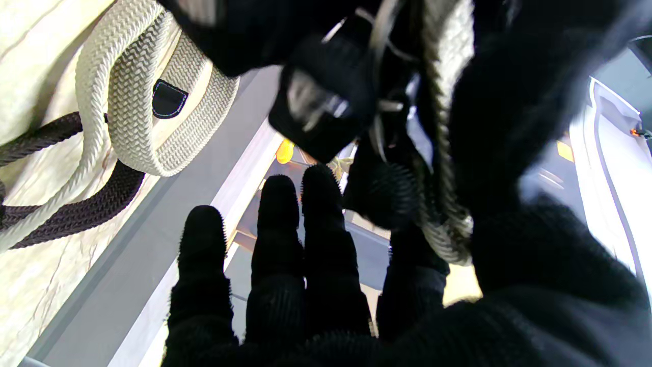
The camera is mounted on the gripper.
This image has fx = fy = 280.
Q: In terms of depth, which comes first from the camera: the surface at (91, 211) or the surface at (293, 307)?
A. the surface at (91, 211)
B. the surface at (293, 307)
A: B. the surface at (293, 307)
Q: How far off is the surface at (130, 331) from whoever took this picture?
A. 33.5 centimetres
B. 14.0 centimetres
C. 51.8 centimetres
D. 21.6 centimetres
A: A. 33.5 centimetres
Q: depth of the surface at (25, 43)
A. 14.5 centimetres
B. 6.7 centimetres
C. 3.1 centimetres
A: A. 14.5 centimetres
